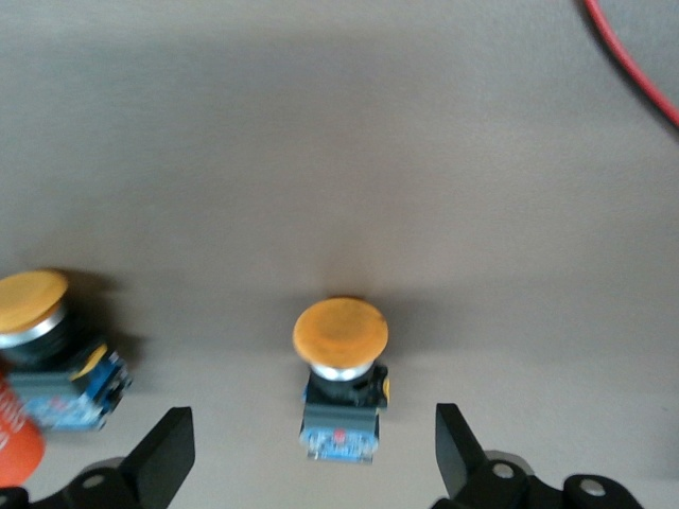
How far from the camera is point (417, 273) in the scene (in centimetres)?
17.2

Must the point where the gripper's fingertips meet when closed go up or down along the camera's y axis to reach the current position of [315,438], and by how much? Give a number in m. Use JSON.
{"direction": "down", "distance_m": 0.020}

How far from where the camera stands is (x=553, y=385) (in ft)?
0.65

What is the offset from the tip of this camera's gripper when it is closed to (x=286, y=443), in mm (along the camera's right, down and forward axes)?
(-22, 45, 74)

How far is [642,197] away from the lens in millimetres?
148

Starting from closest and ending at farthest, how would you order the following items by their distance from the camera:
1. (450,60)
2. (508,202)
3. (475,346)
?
1. (450,60)
2. (508,202)
3. (475,346)

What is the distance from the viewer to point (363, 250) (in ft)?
0.56

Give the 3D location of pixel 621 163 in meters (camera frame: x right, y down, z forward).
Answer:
(0.097, -0.033, 0.142)

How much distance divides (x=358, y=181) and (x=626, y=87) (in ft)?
0.30

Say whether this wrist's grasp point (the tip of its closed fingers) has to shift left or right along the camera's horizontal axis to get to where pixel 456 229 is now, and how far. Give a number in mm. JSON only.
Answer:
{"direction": "right", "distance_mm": 55}

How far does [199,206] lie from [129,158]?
3.1 centimetres

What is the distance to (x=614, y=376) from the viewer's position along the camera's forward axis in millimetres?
192

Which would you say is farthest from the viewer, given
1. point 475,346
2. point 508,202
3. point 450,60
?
point 475,346

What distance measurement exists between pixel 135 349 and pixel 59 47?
13.9 cm

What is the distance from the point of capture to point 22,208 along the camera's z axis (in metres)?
0.17

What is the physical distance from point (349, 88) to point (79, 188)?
116 mm

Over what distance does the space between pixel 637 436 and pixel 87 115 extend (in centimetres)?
29.2

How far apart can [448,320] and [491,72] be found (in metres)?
0.10

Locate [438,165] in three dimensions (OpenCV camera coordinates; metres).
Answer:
(0.035, -0.034, 0.148)

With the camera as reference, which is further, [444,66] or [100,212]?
[100,212]

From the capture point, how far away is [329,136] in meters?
0.15

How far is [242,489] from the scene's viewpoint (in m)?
0.27

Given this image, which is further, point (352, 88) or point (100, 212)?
point (100, 212)

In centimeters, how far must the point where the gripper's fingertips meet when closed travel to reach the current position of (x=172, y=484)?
5.6

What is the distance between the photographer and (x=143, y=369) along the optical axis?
0.22 meters

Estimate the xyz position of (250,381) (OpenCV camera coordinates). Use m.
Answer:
(-0.048, 0.064, 0.214)
